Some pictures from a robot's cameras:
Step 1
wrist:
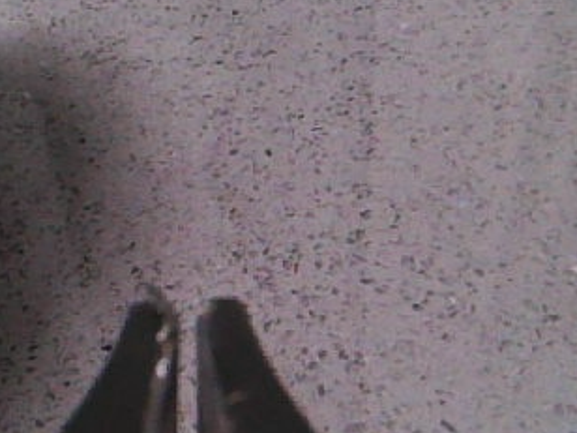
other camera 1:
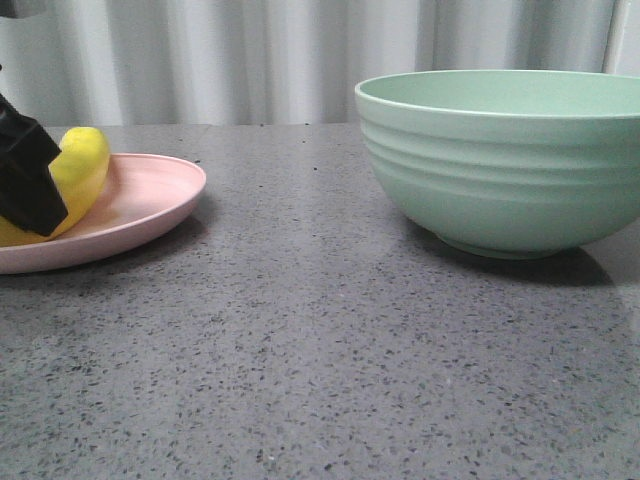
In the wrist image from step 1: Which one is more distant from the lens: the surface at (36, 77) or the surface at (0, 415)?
surface at (36, 77)

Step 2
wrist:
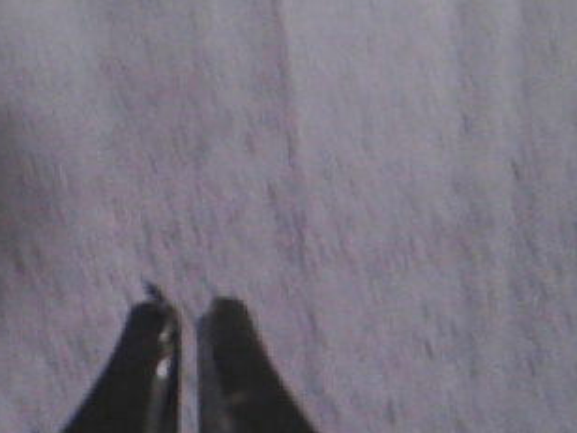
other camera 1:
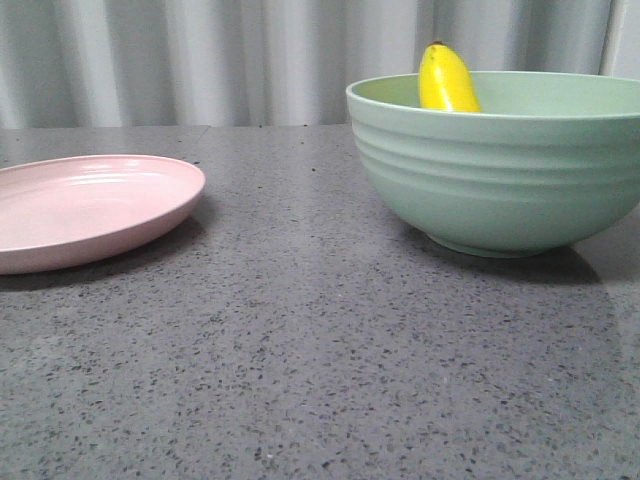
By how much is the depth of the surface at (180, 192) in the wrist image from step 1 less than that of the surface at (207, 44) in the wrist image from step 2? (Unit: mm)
102

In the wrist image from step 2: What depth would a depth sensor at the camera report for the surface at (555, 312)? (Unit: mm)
230

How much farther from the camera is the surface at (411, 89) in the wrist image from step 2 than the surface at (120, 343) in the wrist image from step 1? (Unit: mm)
232

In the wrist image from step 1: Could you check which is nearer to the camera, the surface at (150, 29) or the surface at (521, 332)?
surface at (521, 332)

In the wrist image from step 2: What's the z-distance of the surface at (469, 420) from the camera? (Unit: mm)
204

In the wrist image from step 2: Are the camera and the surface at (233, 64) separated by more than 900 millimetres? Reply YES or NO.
NO.

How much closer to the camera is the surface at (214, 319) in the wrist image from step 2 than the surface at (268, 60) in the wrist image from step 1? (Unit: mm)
219

